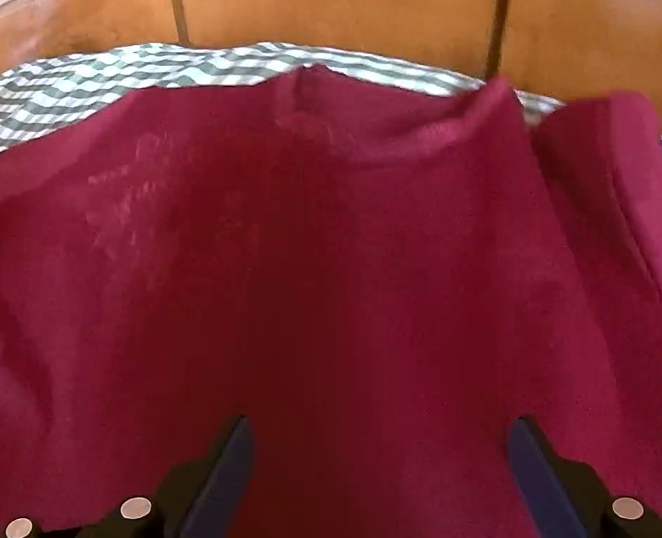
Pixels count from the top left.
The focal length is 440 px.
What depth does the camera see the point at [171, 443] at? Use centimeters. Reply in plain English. I'd estimate 14.5 cm.
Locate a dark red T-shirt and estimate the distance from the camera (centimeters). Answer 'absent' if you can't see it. [276, 292], 18.4 cm
